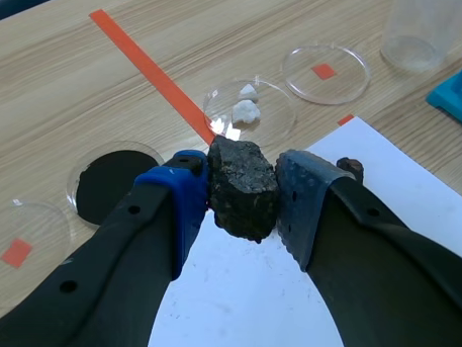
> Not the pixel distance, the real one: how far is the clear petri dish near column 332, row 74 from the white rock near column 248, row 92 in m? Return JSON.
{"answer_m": 0.101}
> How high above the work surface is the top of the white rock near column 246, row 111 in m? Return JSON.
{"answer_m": 0.015}
